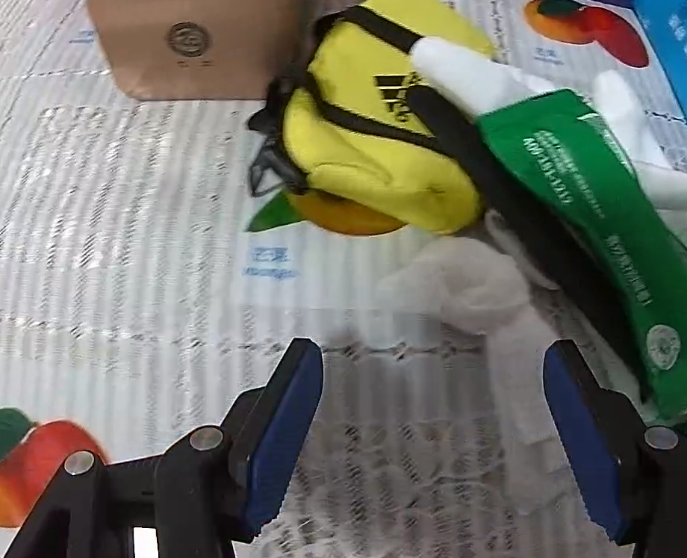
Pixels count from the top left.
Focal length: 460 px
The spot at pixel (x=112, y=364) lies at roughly 13.9 cm from the camera.
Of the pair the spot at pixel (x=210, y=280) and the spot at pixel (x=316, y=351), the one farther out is the spot at pixel (x=210, y=280).
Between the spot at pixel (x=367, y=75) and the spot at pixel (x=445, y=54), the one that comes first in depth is the spot at pixel (x=445, y=54).
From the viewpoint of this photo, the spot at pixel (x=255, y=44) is 15.0 cm away.
